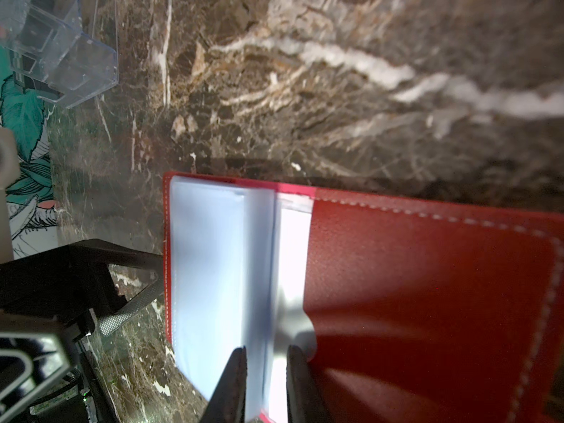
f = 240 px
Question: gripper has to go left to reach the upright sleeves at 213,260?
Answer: yes

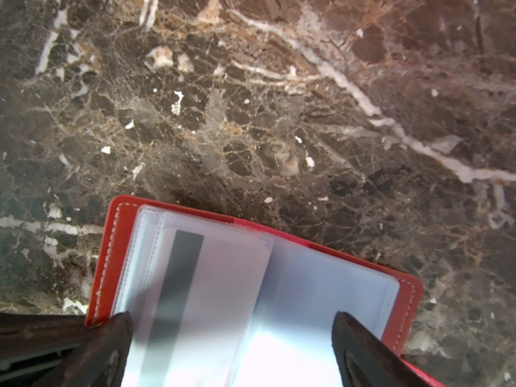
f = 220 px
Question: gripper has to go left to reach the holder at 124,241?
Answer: yes

